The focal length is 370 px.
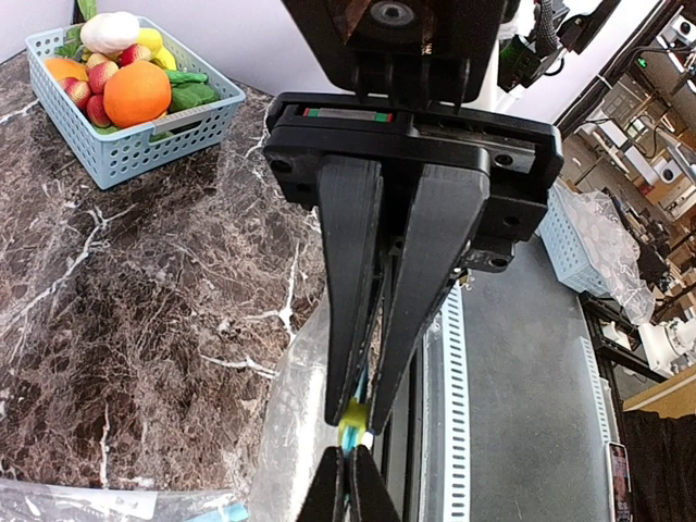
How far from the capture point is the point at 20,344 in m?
0.233

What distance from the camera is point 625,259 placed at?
502 millimetres

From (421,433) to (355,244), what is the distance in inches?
12.98

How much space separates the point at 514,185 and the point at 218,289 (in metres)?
0.308

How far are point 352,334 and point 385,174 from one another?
4.7 cm

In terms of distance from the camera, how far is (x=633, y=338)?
721 mm

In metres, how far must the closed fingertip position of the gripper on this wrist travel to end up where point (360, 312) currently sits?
0.042

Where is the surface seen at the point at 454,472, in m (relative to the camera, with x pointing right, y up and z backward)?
(0.124, -0.225, -0.345)

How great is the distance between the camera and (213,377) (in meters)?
0.306

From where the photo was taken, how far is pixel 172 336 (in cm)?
31.0

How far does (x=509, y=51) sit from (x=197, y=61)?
1.421 feet

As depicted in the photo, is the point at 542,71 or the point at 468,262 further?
the point at 542,71

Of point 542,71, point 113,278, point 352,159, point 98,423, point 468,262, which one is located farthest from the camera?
point 113,278

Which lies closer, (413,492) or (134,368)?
(134,368)

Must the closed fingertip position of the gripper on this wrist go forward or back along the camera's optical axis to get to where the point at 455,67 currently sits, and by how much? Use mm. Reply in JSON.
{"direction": "back", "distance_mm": 33}

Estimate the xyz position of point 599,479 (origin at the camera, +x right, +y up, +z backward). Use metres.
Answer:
(0.421, -0.348, -0.427)

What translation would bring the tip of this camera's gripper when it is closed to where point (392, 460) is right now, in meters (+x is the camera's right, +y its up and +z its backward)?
(0.050, -0.139, -0.236)

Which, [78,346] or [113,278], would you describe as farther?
[113,278]

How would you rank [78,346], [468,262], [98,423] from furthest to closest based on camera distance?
1. [78,346]
2. [98,423]
3. [468,262]

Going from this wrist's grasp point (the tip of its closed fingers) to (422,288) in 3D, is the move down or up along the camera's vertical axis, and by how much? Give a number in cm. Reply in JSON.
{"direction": "up", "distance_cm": 4.7}

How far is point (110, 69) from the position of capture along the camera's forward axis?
31.9 centimetres

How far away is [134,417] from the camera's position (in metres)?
0.254

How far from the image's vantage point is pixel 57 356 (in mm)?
246

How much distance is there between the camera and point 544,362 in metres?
0.520

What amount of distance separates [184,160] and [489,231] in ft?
1.362

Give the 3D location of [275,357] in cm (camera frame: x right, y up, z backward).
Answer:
(-6.0, -9.0, -34.5)

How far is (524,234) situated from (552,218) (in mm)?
690
